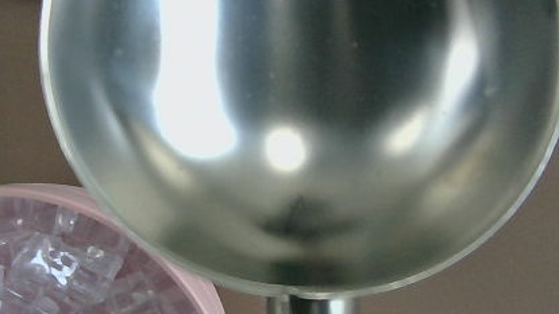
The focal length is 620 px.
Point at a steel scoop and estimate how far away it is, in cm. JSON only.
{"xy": [305, 38], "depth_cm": 14.2}
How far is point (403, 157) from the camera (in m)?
0.139
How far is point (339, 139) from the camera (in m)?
0.140
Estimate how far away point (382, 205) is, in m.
0.136
